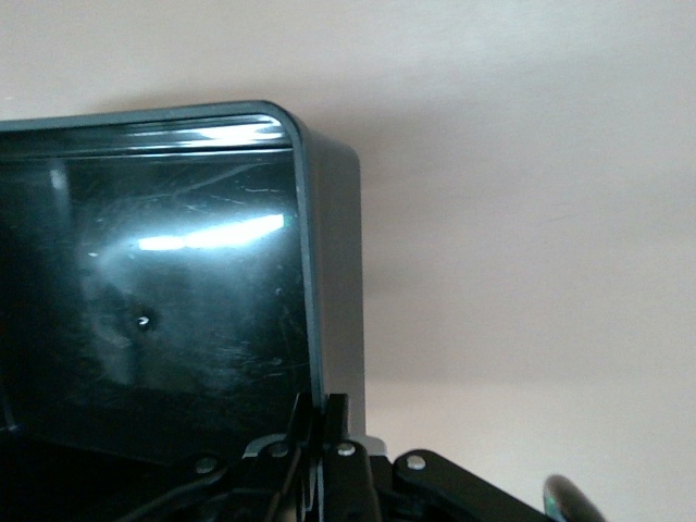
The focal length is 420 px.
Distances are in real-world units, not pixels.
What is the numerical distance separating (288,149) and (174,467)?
0.159 meters

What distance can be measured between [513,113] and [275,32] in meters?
0.170

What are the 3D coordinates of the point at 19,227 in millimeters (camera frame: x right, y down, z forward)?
(-212, -22, 267)

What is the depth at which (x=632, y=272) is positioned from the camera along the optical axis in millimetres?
313

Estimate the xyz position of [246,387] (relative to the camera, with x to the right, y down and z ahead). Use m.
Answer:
(-0.066, 0.080, 0.267)

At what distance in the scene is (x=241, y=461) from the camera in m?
0.120

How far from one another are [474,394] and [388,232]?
0.551 feet

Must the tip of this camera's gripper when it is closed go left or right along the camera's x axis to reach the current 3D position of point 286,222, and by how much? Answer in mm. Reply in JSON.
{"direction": "left", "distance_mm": 25}

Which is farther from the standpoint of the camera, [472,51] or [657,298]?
[657,298]

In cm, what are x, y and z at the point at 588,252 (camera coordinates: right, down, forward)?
(17.8, -0.7, 31.2)

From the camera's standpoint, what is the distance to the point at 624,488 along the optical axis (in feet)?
1.279

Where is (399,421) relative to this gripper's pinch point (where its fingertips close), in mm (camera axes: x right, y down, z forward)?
(57, 89, 230)

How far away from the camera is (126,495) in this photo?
98mm

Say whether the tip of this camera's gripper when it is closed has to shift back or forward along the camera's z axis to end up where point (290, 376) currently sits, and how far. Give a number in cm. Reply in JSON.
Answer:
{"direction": "forward", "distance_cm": 9.5}

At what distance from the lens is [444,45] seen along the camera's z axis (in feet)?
0.895

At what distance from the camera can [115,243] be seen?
26.0 centimetres

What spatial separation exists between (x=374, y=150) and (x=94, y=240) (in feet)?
0.640

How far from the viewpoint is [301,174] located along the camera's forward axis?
131mm

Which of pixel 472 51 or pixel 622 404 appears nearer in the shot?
pixel 472 51

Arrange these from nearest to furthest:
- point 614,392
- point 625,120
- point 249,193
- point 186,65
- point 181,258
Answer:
point 249,193 < point 181,258 < point 625,120 < point 186,65 < point 614,392

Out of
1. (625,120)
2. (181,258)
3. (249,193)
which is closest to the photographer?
(249,193)

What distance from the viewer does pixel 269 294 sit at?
0.248 m

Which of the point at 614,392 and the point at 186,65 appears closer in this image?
the point at 186,65

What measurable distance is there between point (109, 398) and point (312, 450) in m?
0.224

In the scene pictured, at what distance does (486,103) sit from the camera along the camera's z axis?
283 millimetres

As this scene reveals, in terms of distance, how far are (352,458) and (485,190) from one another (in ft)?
0.784

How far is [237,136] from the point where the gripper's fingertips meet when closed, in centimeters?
14.0
